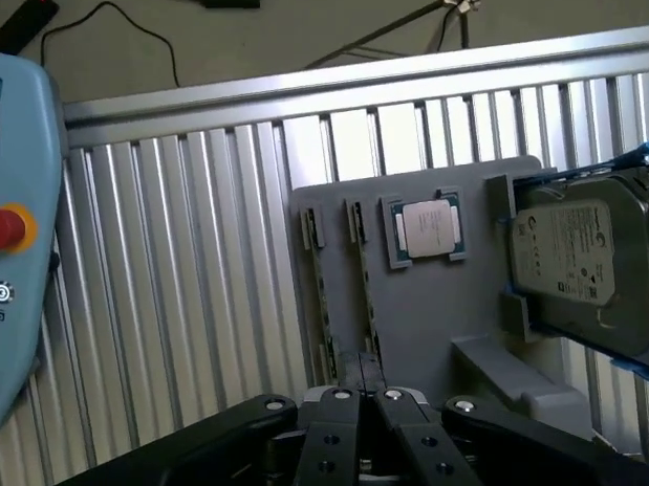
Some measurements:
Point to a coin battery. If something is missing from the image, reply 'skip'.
skip
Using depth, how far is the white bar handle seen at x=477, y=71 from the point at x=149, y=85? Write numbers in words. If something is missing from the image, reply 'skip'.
skip
